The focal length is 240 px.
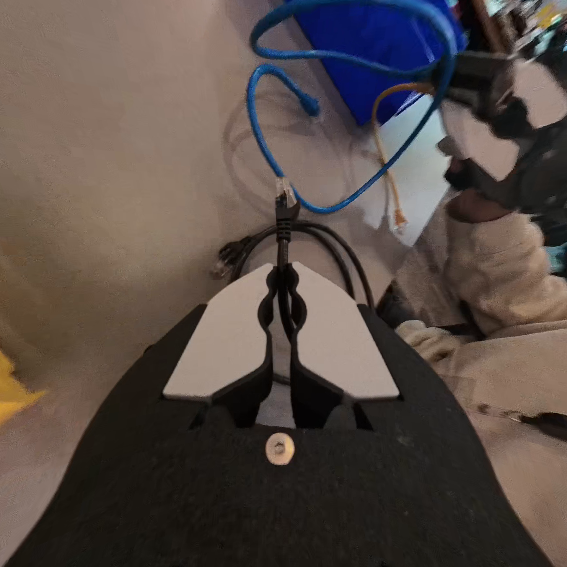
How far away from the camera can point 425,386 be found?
2.56 inches

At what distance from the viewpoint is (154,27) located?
0.656ft

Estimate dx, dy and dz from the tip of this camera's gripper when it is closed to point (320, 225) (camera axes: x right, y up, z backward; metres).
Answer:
(0.040, 0.050, -0.103)

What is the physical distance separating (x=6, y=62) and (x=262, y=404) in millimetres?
275

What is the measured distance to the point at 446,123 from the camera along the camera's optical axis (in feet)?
0.695

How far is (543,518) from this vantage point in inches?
7.52

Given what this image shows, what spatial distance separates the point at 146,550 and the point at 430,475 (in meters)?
0.050

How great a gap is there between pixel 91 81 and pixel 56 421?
0.216m

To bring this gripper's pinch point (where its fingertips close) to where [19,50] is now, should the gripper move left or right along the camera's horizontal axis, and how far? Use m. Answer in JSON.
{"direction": "left", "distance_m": 0.161}

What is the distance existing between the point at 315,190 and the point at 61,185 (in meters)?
0.218

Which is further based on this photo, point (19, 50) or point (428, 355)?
point (428, 355)

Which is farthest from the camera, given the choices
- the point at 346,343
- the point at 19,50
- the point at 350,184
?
the point at 350,184

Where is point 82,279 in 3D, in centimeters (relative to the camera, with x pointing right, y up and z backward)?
(-11.9, 0.3, -14.1)

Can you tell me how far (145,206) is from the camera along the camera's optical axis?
16.8 cm

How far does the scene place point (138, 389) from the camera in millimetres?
64

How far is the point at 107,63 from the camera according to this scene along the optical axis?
6.81 inches

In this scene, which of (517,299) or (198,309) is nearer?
(198,309)

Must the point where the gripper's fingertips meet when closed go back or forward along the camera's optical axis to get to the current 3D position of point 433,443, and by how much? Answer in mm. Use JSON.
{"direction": "back", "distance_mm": 90}

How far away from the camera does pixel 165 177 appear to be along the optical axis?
0.180 meters

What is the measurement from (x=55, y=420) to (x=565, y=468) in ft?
1.242

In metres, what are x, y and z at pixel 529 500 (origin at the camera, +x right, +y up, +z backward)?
(0.207, -0.183, -0.200)

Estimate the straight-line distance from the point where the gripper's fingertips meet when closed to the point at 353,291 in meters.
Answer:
0.145

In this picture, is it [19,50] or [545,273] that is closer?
[19,50]

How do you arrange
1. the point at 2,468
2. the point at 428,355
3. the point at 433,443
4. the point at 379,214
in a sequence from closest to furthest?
the point at 433,443 → the point at 2,468 → the point at 379,214 → the point at 428,355

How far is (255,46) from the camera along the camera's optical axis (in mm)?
212

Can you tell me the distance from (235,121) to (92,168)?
0.436 ft

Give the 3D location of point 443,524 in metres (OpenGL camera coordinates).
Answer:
(0.027, -0.040, -0.040)
